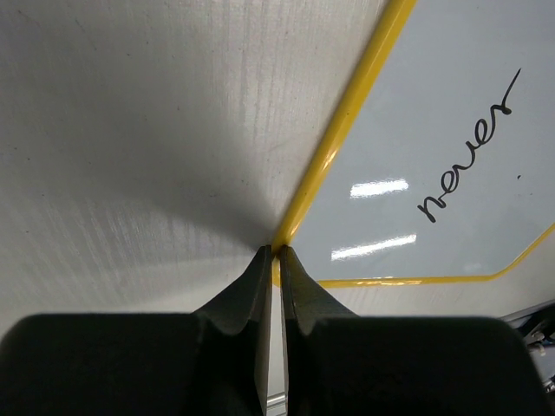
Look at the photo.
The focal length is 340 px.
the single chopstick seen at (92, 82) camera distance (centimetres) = Not in this picture.
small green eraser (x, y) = Not visible.
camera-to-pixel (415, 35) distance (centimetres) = 10.3
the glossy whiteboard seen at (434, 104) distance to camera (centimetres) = 12.1
